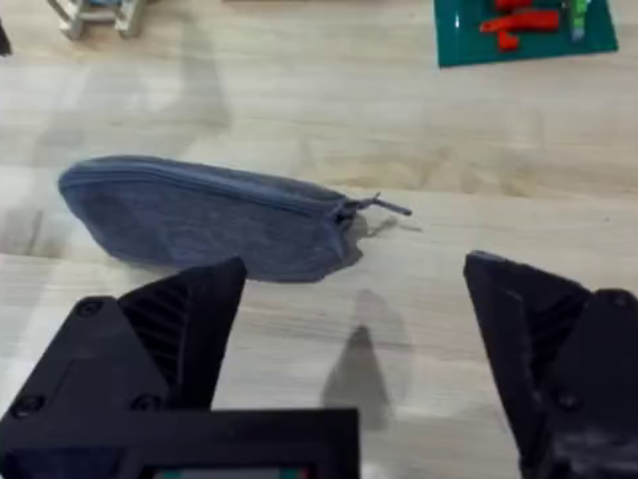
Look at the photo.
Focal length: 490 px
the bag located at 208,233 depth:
39 cm.
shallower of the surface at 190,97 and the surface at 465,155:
The surface at 465,155.
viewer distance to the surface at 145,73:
53 cm.
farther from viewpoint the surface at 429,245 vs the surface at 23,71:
The surface at 23,71.
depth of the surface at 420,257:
39 cm.
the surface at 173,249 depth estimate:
40 cm.
